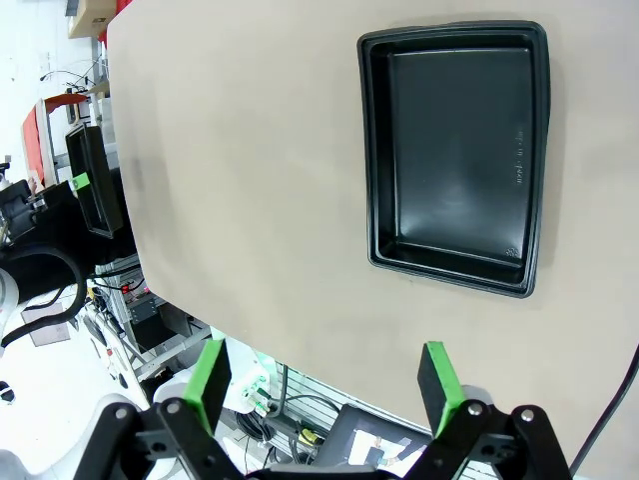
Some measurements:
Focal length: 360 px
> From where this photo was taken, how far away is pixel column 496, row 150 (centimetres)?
about 23.7 centimetres
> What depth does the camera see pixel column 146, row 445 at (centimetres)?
about 8.4 centimetres
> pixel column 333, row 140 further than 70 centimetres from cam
no
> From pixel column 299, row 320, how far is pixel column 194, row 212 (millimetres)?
about 229 millimetres
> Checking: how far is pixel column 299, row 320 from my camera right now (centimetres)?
about 44.6 centimetres
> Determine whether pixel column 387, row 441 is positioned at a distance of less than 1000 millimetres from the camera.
yes
